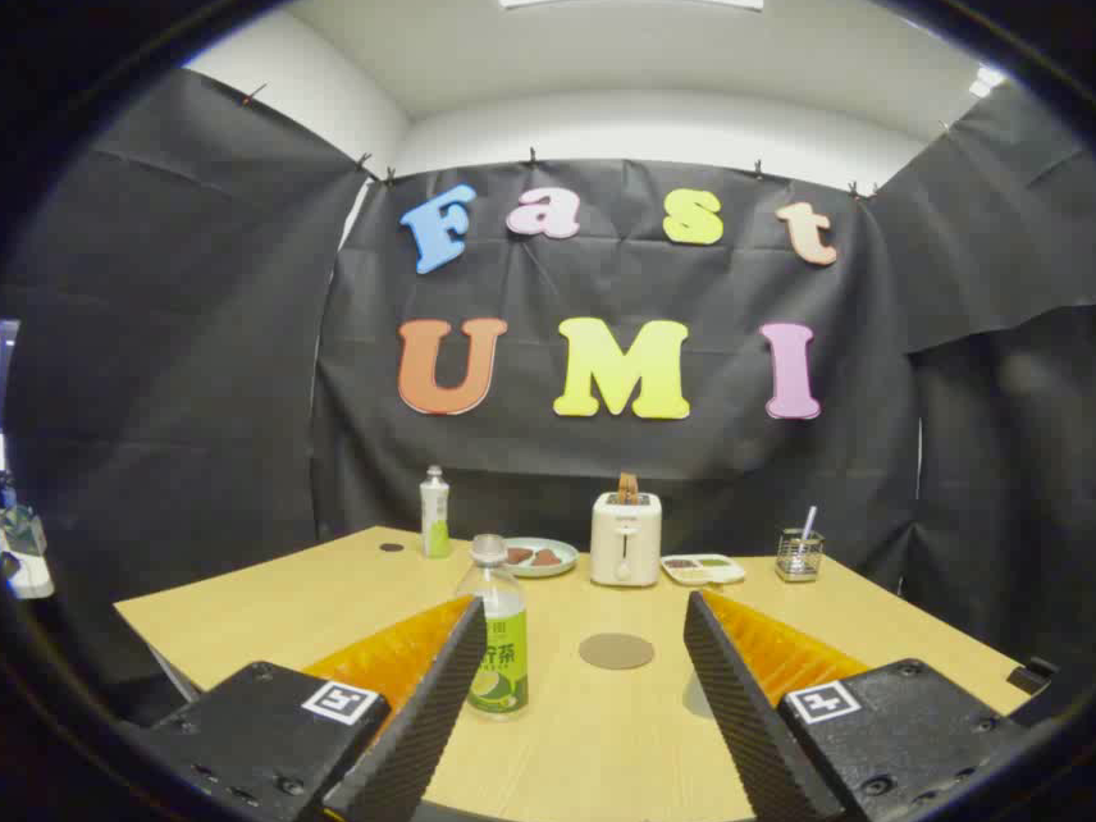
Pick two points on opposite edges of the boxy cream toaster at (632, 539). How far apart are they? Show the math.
Actual size: about 11.8 cm
Opposite edges: (592, 538), (660, 540)
Size in the image = sqrt((660 - 592)^2 + (540 - 538)^2) = 68 px
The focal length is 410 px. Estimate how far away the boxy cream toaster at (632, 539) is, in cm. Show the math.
Distance = focal length * actual size / size in the image = 410 * 11.8 / 68 = 71.1 cm
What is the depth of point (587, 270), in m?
1.054
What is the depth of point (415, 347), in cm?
103.6
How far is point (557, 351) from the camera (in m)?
1.035
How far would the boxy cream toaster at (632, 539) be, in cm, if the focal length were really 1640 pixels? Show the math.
Distance = focal length * actual size / size in the image = 1640 * 11.8 / 68 = 284.6 cm
